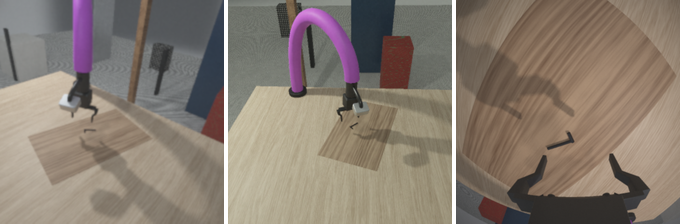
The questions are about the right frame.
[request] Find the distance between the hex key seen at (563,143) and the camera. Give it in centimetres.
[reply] 18.4 cm from the camera.
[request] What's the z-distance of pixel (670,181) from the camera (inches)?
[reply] The camera is 9.2 in from pixel (670,181).
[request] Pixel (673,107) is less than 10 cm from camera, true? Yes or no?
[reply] no
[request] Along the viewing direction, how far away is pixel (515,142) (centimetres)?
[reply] I'd estimate 19.2 cm.
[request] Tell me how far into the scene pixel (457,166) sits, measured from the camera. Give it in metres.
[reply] That's 0.231 m.
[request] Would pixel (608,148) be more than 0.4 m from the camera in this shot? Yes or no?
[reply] no
